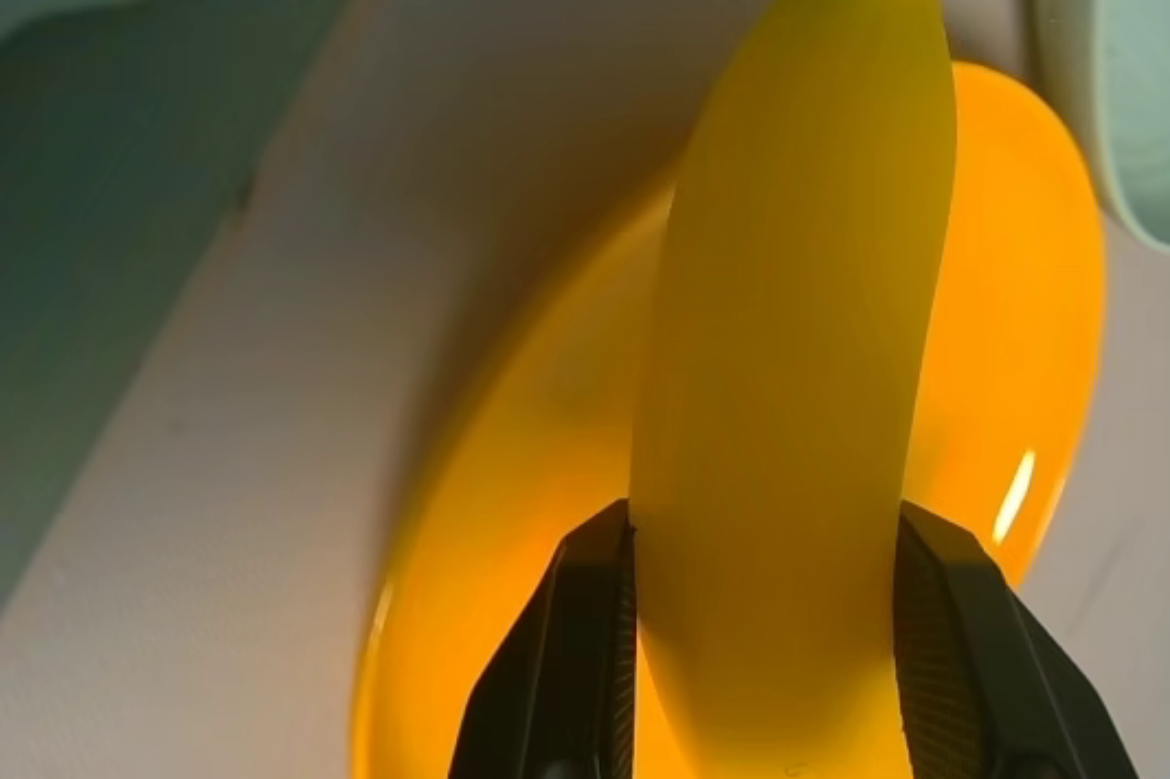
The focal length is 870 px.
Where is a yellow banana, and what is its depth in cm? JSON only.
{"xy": [806, 224], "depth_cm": 9.9}
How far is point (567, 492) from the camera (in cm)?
16.2
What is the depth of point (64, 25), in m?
0.091
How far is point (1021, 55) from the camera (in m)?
0.196
